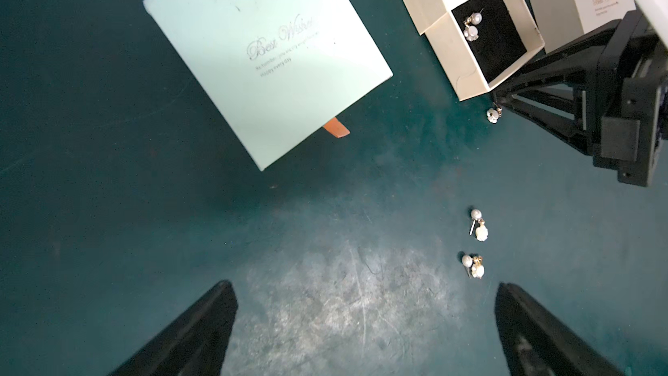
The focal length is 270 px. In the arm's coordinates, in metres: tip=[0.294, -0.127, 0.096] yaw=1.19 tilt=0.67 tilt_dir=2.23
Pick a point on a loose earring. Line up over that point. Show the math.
Loose earring: at (494, 114)
Spot straight below the gripper: (318, 246)
Gap right in the image ≈ 0.147 m
Gap up in the image ≈ 0.091 m
Image right, in the arm's axes = (cos(yaw), sin(yaw)) = (cos(1.19), sin(1.19)) = (0.372, 0.928)
Image up, in the arm's axes = (-sin(yaw), cos(yaw)) = (-0.928, 0.372)
Move = gap right * image right + gap up * image up = 0.147 * (0.372, 0.928) + 0.091 * (-0.928, 0.372) = (-0.030, 0.170) m
Target = tip + move = (0.294, -0.127) + (-0.030, 0.170) = (0.264, 0.043) m
Distance to move = sqrt((-0.030)^2 + 0.170^2) = 0.173 m
Already lined up (within 0.02 m)? 0.173 >= 0.02, so no
